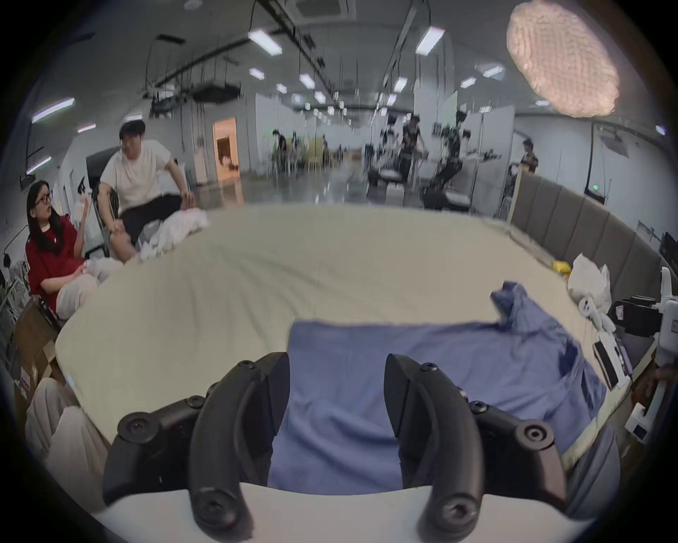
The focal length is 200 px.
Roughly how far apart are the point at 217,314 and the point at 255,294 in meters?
0.096

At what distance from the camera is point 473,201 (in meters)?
2.795

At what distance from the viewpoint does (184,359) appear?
0.856 ft

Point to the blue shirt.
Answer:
(421, 361)

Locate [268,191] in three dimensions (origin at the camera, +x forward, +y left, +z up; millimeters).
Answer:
(3781, 1469, 1692)

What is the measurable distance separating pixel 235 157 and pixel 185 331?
7071mm

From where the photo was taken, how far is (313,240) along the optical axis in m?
0.643

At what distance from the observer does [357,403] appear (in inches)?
9.64

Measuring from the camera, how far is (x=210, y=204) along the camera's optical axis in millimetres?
3340

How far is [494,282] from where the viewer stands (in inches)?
18.64

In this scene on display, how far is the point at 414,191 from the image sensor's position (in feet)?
11.432

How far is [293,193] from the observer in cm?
350.5

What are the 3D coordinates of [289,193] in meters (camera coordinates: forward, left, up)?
(3.507, 0.950, 1.478)

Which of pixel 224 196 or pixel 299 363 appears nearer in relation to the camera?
pixel 299 363

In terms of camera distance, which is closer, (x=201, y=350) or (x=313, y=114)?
(x=201, y=350)

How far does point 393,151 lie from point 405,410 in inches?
165.03

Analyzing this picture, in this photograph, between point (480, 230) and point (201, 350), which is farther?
point (480, 230)

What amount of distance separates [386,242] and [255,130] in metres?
6.791
